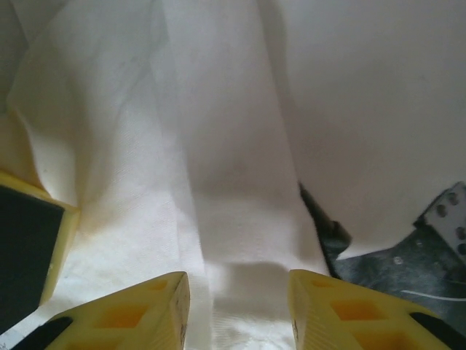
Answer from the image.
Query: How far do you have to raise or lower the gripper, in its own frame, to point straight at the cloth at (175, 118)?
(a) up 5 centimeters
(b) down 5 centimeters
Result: (a) up 5 centimeters
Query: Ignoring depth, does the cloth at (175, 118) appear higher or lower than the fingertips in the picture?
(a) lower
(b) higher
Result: (b) higher
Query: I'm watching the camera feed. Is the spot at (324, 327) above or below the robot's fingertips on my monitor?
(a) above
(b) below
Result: (b) below
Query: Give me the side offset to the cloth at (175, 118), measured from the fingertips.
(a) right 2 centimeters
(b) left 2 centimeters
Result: (b) left 2 centimeters
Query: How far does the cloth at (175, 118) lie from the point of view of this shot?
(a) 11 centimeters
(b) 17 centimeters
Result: (a) 11 centimeters
